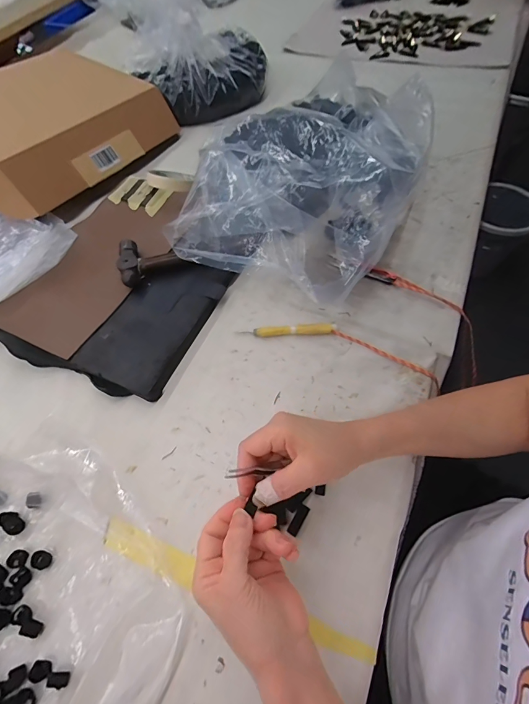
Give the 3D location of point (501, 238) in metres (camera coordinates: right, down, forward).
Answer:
(0.879, -0.422, 1.304)

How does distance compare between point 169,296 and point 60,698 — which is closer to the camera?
point 60,698

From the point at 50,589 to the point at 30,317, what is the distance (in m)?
0.322

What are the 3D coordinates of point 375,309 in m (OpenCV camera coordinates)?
(0.152, -0.058, 0.483)

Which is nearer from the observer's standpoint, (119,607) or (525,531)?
(525,531)

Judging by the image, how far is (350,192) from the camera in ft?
1.794

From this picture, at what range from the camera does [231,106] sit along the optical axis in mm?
786

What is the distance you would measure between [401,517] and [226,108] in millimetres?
860

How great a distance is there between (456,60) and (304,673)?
49.50 inches

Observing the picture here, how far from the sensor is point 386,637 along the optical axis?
40.5 cm

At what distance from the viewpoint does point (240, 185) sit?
518 millimetres

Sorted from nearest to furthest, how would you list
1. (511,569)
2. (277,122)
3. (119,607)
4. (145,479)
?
1. (511,569)
2. (119,607)
3. (145,479)
4. (277,122)

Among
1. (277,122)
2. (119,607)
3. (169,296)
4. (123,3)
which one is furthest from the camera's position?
(123,3)

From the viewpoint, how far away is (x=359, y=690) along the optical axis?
0.902 ft

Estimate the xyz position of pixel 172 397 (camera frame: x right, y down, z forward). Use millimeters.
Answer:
(-109, 54, 417)

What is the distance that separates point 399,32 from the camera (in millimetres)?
1065

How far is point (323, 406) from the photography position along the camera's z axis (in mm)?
405

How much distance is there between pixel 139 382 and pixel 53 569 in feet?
0.639

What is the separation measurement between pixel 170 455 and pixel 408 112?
1.870 feet

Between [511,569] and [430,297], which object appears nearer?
[511,569]

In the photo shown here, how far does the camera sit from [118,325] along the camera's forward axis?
0.458m

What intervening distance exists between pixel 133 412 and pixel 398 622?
378 mm

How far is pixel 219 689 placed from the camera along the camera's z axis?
0.283 meters
